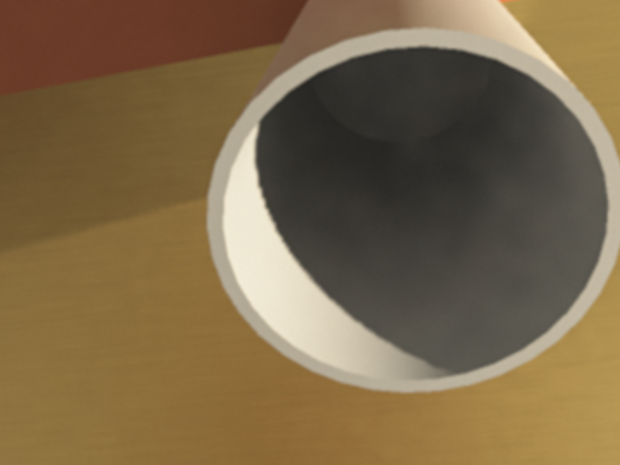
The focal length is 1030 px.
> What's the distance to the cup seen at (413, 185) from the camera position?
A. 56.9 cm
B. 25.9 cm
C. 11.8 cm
B
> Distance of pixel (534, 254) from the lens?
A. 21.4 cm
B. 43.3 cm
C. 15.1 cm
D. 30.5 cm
A
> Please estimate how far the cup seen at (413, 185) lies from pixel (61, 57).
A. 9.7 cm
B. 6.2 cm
A
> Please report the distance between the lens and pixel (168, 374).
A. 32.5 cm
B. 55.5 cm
A
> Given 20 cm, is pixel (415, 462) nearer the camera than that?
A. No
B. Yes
A
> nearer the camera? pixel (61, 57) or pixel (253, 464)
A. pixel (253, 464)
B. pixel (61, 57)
B
